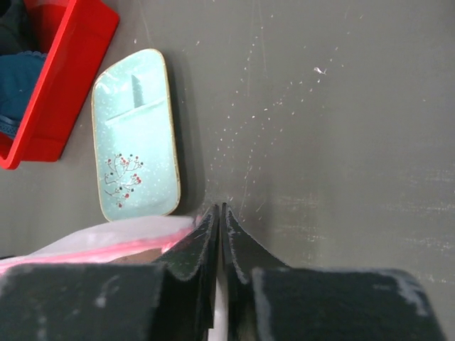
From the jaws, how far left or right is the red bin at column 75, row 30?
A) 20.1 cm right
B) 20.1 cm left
B
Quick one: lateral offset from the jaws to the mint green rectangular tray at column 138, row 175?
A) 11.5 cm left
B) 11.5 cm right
A
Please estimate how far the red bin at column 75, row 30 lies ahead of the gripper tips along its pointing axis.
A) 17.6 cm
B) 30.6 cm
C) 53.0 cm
B
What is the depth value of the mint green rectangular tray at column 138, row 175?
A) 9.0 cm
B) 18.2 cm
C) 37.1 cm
C
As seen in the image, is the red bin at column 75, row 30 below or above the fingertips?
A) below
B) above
B
